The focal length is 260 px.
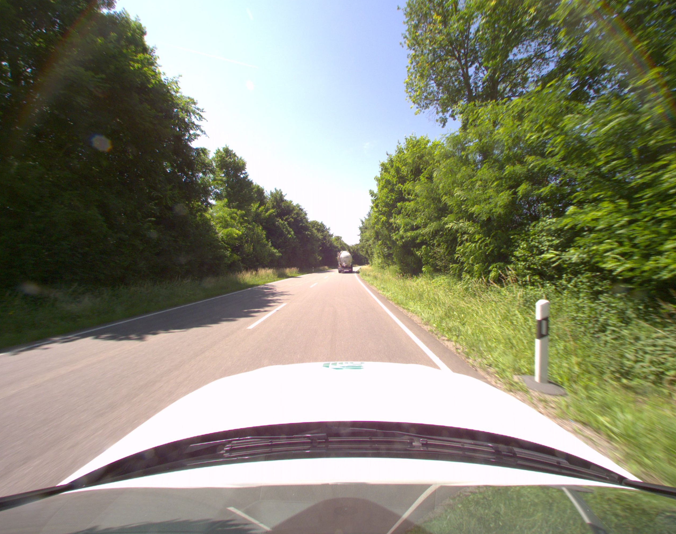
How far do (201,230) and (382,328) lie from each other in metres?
19.4

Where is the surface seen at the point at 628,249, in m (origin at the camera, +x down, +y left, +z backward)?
(-0.32, -5.34, -4.71)

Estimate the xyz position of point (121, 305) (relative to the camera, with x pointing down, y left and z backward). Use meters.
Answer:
(1.35, 7.63, -9.20)

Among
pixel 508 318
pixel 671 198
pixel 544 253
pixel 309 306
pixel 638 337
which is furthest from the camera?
pixel 309 306

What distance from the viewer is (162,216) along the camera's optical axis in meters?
15.6

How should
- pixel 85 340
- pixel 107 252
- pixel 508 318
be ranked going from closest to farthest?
pixel 85 340
pixel 508 318
pixel 107 252

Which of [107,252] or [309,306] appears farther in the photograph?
[107,252]

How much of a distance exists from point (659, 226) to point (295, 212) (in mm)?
48482

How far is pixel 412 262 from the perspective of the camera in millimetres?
19710

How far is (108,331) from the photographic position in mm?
6254

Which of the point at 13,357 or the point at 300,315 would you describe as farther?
the point at 300,315

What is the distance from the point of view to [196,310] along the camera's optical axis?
29.8 feet

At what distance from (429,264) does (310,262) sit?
5174cm

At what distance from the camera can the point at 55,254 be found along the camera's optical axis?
384 inches

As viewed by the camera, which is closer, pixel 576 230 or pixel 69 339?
pixel 69 339

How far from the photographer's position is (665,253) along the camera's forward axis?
170 inches

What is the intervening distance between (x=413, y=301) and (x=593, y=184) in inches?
251

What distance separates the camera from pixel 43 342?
17.4ft

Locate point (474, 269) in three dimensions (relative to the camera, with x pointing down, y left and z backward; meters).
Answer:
(0.09, -5.34, -10.05)

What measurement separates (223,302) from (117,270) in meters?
5.98

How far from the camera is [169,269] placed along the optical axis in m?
16.4

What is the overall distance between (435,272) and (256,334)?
13.2m

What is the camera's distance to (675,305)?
419cm
